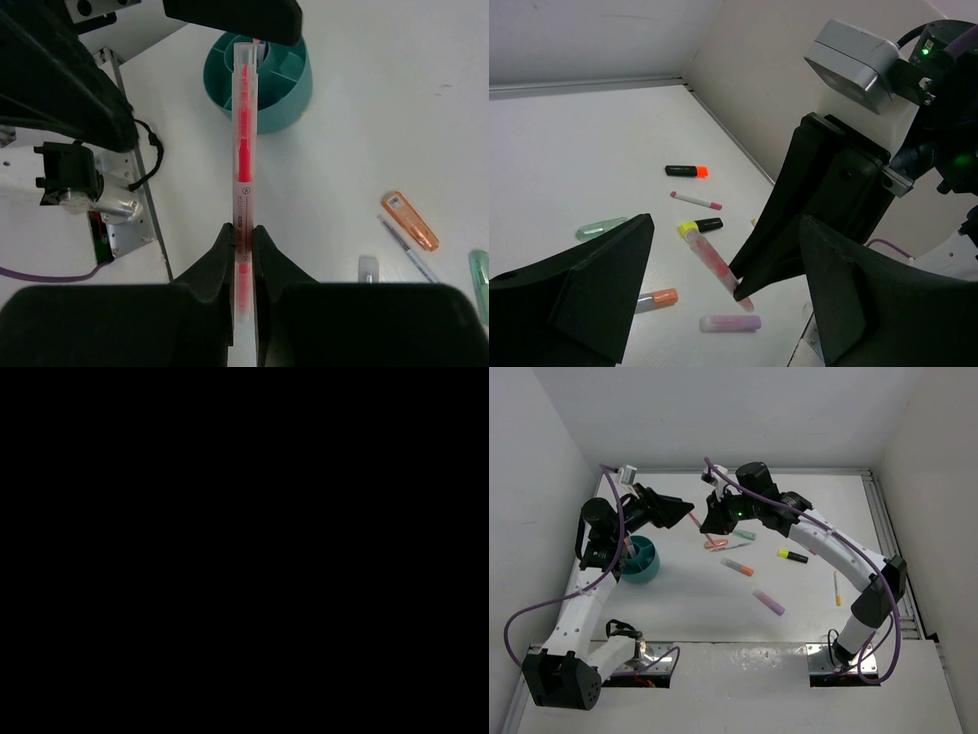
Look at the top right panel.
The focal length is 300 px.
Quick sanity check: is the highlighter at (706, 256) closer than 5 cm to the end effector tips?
yes
